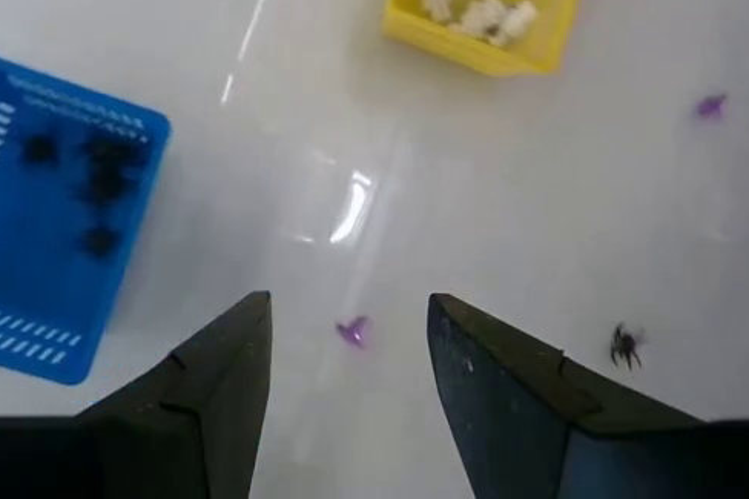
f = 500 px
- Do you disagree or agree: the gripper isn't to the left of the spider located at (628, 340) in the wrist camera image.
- disagree
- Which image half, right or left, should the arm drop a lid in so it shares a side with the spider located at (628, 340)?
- right
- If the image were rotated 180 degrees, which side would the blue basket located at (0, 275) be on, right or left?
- right
